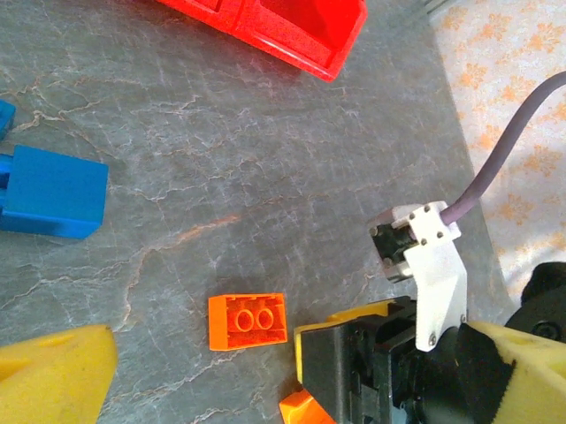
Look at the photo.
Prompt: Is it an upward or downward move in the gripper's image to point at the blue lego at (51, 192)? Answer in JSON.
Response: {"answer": "up"}

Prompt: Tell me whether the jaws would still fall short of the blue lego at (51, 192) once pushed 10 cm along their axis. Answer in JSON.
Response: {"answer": false}

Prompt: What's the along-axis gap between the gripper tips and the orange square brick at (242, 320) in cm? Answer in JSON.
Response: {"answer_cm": 9.8}

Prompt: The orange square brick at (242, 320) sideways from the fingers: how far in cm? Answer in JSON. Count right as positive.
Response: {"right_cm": -2.5}

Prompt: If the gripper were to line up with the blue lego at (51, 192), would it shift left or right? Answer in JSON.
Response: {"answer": "left"}

